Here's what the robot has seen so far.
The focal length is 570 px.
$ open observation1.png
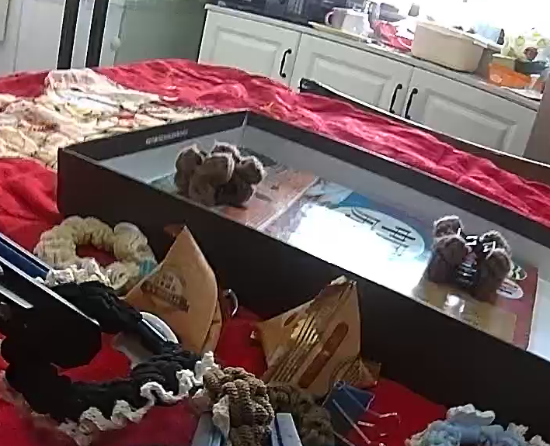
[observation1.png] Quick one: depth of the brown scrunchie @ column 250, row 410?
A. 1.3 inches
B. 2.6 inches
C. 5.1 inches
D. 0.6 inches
C

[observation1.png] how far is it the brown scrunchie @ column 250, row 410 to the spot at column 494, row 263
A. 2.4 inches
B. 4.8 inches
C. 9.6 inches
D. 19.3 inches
C

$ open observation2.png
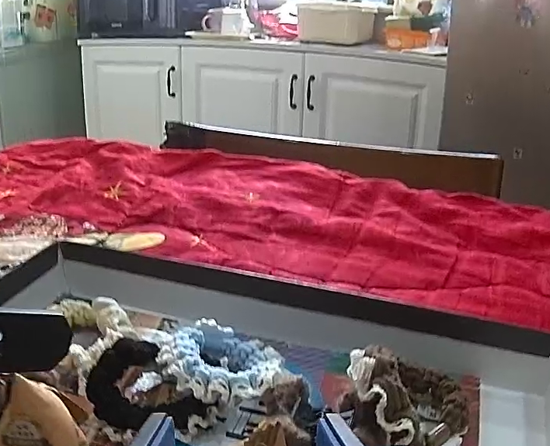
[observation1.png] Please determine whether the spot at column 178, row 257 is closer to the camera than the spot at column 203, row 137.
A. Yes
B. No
A

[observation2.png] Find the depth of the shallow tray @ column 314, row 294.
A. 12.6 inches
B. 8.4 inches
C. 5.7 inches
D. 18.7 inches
A

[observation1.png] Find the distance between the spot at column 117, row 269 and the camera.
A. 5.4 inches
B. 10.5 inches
B

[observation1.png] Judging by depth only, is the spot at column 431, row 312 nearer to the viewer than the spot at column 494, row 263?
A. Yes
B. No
A

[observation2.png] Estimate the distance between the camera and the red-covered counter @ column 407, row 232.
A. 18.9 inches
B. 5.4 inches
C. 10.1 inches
A

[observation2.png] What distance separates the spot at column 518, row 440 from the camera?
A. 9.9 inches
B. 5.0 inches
A

